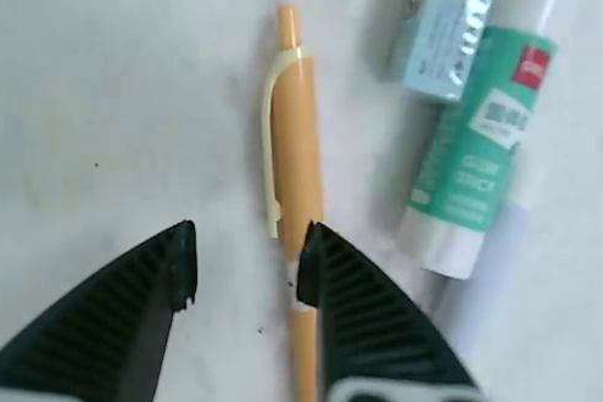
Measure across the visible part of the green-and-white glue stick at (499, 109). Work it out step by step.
True size ≈ 1.6 cm
Opposite edges: (463, 95), (528, 120)
Size in pixels = √((528 − 463)² + (120 − 95)²) = 70 px
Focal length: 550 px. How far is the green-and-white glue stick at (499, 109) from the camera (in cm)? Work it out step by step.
Distance = focal length × true size ÷ size in pixels = 550 × 1.6 ÷ 70 = 12.6 cm
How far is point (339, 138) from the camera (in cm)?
14.7
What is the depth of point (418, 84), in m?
0.131
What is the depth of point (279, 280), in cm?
15.1
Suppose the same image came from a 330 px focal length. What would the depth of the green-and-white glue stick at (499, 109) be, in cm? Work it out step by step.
Distance = focal length × true size ÷ size in pixels = 330 × 1.6 ÷ 70 = 7.5 cm
